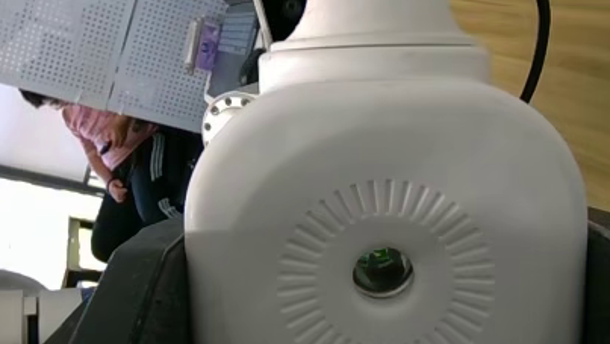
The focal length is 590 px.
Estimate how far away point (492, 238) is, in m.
0.079
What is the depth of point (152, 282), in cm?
7.5
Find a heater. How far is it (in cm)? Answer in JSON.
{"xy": [386, 268], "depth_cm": 8.4}
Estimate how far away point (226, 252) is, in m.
0.080
